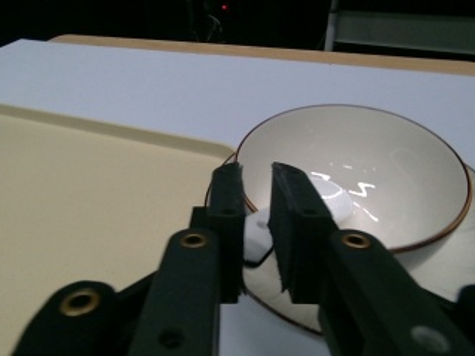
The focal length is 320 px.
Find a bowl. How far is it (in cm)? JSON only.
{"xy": [386, 172], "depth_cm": 20.2}
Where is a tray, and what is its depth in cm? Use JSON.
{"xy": [57, 196], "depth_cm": 27.4}
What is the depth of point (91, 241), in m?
0.235
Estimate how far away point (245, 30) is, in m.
1.803
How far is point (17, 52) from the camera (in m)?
0.563
